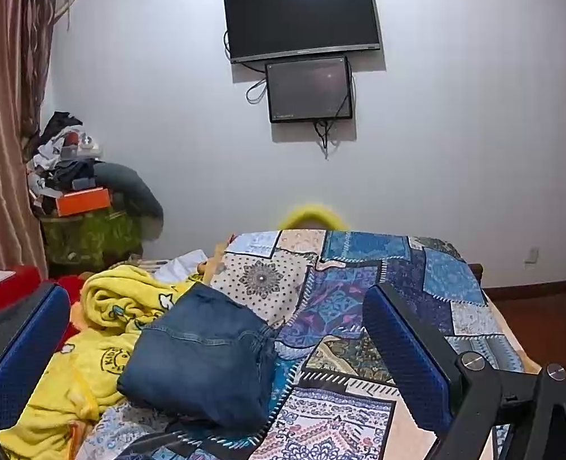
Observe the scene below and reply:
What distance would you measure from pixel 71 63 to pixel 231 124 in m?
1.248

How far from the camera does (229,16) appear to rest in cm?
148.6

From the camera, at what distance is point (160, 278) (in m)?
1.222

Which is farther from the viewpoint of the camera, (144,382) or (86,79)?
(86,79)

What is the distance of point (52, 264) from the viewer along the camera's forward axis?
1693mm

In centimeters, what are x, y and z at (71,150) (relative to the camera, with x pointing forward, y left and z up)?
(161.2, 114.3, 42.0)

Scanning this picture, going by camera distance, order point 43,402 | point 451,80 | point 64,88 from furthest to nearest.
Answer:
point 64,88 → point 451,80 → point 43,402

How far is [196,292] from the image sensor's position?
2.247 ft

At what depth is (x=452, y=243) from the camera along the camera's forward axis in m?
1.679

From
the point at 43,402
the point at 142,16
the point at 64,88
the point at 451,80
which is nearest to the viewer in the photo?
the point at 43,402

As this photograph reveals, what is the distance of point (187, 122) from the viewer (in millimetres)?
1770

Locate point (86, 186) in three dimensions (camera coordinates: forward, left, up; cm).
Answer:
(151.8, 96.6, 20.4)

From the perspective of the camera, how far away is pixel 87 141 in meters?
1.677

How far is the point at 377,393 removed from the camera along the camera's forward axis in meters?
0.500

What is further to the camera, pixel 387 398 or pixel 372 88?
pixel 372 88

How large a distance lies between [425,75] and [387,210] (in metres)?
0.689

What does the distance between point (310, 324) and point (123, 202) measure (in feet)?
4.687

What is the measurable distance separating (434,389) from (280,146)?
170.3cm

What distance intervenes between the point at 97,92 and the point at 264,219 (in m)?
1.304

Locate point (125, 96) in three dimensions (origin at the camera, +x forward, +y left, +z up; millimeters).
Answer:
(1795, 912, 786)

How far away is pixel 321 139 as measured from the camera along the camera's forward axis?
5.455 feet

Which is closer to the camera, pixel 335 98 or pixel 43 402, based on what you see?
pixel 43 402

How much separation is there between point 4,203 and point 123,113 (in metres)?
0.899
